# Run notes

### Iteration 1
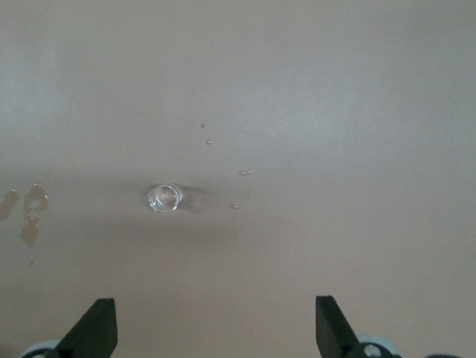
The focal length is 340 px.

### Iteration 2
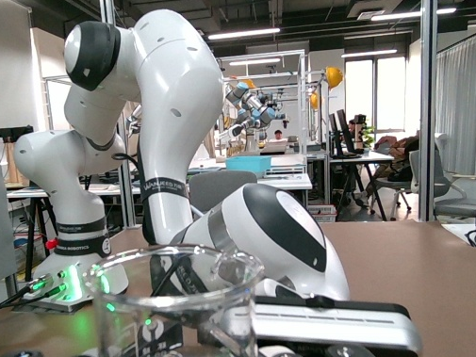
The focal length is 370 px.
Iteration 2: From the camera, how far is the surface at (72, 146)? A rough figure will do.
~29 inches

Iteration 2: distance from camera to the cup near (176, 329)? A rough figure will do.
~4 inches

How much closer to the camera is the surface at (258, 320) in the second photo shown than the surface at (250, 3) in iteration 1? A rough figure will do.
14 inches

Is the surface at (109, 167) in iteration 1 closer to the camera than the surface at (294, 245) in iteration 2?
no

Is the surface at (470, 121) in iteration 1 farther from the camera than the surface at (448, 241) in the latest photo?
no

